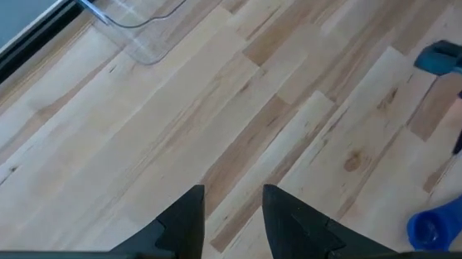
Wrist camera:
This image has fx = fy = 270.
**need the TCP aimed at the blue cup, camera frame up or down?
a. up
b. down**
b.

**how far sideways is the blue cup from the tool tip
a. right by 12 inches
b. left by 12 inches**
a.

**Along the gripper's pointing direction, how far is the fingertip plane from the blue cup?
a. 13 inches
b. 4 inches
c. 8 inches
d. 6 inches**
c.

